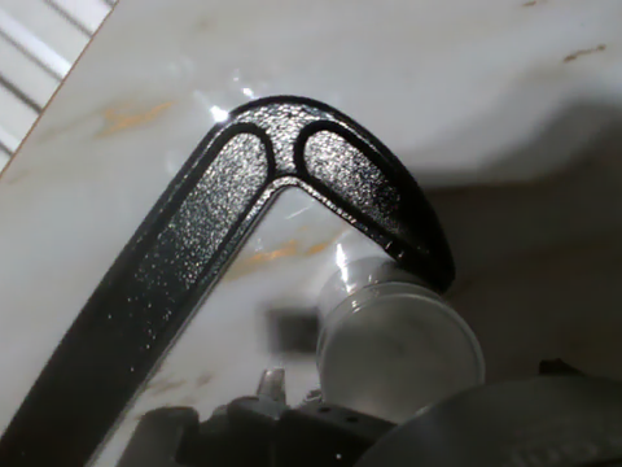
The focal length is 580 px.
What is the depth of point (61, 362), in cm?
29.7
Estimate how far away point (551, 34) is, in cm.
29.1
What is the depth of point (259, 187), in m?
0.286
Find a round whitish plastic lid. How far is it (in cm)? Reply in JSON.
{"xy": [399, 352], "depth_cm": 23.8}
